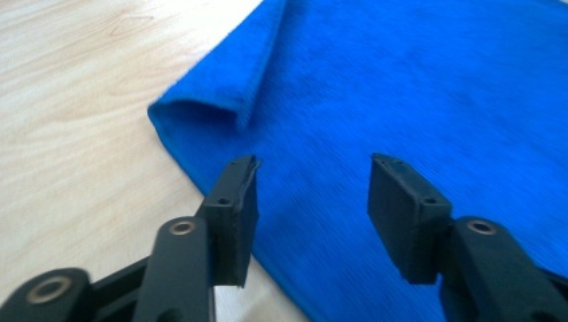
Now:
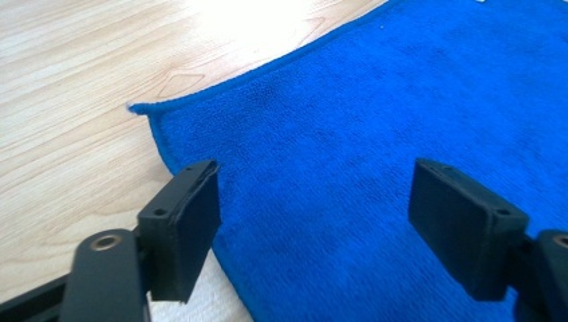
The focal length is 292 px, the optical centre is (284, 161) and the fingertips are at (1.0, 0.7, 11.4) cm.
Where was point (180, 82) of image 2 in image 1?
[130, 23]
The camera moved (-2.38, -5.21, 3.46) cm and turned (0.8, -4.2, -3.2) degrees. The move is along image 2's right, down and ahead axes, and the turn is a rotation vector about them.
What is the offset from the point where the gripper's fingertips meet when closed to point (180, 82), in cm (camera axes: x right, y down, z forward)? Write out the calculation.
Same point in image 1: (130, 23)
Lens distortion: small
With the camera's turn undone = (130, 23) rotated by (-0.8, 4.2, 3.2) degrees = (165, 25)
Shift in y = 25 − 82 = -57 px
Pixels from centre = 25 − 161 = -136 px
Depth = (focal length × move down − pixels from centre × move ahead) / shift = (292 × (-5.21) − (-136) × 3.46) / (-57) = (-1521.32 − (-470.56)) / (-57) = -1050.76 / (-57) = 18.4 cm
Right of the camera = (x − centre x) × depth / focal length = (180 − 284) × 18.4 / 292 = -6.6 cm
Down from the camera = (y − centre y) × depth / focal length = (82 − 161) × 18.4 / 292 = -5.0 cm
From the fingertips = (right, down, depth) − fingertips = (-6.6, -5.0, 18.4) − (1.0, 0.7, 11.4) = (-7.6, -5.7, 7.0) cm
If I closed now, would that point be between the fingertips? no
